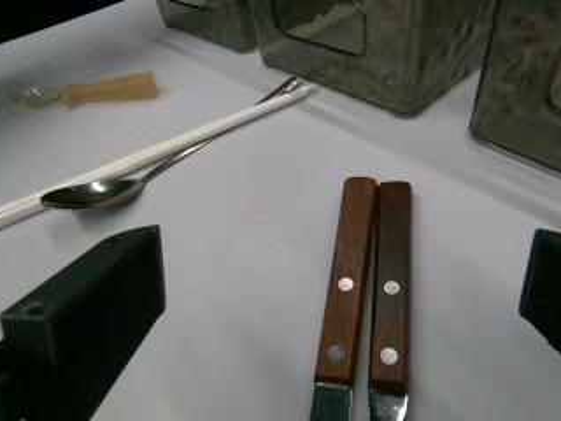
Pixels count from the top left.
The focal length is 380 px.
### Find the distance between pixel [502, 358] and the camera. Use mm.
That's 125 millimetres.

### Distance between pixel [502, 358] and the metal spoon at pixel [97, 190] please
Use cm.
21.1 centimetres or so.

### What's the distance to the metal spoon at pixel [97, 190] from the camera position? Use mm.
The depth is 220 millimetres.

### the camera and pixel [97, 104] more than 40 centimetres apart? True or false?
False

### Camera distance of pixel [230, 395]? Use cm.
It's roughly 13.6 centimetres from the lens.

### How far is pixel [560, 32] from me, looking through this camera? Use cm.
Maybe 14.3 centimetres.

